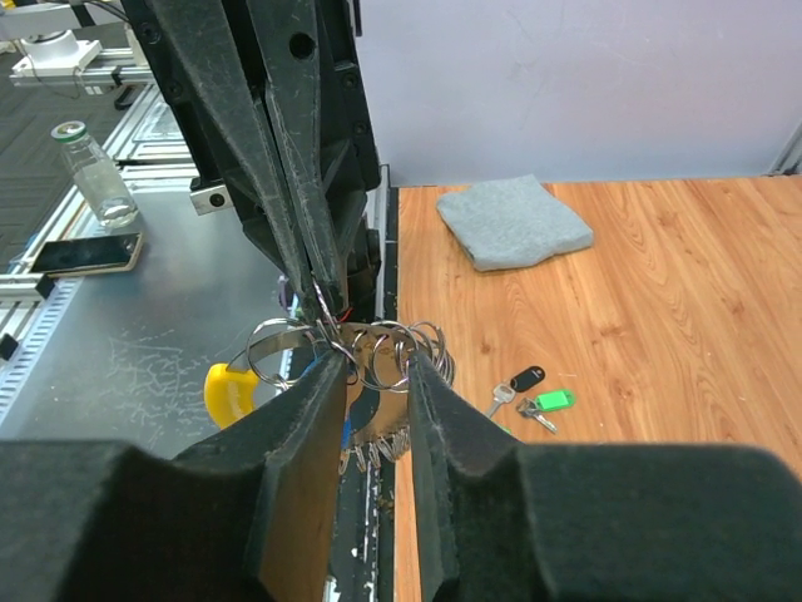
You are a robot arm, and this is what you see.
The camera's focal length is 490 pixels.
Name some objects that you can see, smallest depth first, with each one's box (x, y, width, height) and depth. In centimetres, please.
1. green key tag: [535, 390, 40, 23]; 57.7 cm
2. silver key: [485, 384, 31, 35]; 58.6 cm
3. black key tag: [510, 366, 35, 27]; 59.8 cm
4. folded gray cloth: [437, 176, 156, 95]; 75.3 cm
5. glass bottle: [51, 120, 87, 110]; 76.3 cm
6. black smartphone: [30, 233, 113, 44]; 76.6 cm

